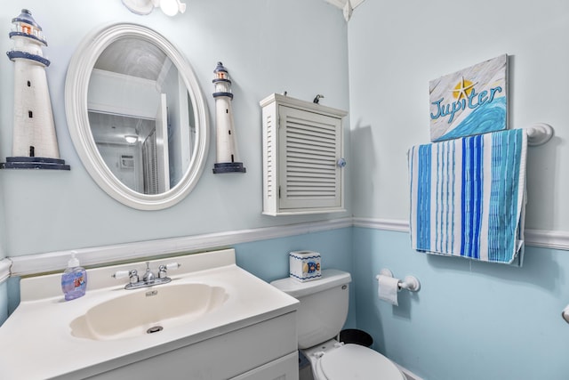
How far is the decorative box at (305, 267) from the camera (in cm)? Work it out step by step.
Endpoints: (289, 266), (321, 266)
True size ≈ 16.9 cm
Size in the image = 321 − 289 = 32 px
Focal length ≈ 260 px
Depth = focal length × true size / size in the image = 260 × 16.9 / 32 = 137.3 cm
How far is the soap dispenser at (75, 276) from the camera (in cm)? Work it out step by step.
Endpoints: (73, 252), (73, 299)
True size ≈ 15.8 cm
Size in the image = 299 − 252 = 47 px
Depth = focal length × true size / size in the image = 260 × 15.8 / 47 = 87.4 cm
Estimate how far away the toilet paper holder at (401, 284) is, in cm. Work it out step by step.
Endpoints: (376, 275), (420, 288)
True size ≈ 24.1 cm
Size in the image = √((420 − 376)² + (288 − 275)²) = 46 px
Depth = focal length × true size / size in the image = 260 × 24.1 / 46 = 136.2 cm
